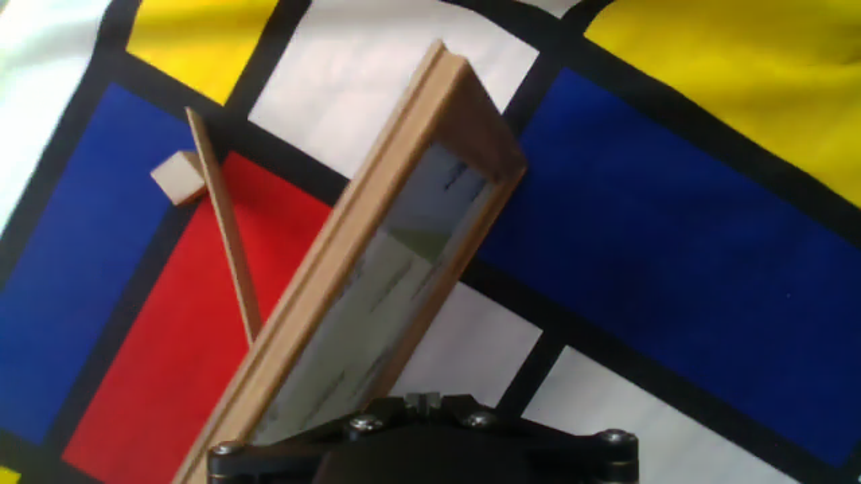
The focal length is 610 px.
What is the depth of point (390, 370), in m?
0.477
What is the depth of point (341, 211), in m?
0.230
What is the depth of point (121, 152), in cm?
47.2
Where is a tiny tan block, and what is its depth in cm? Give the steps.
Pixel: (178, 175)
Endpoints: (169, 159), (197, 195)
Span in pixels = sqrt((197 - 169)^2 + (195 - 159)^2) = 46 px
Actual span ≈ 3.3 cm
Distance from the camera = focal length * actual span / span in pixels = 610 * 3.3 / 46 = 43.8 cm
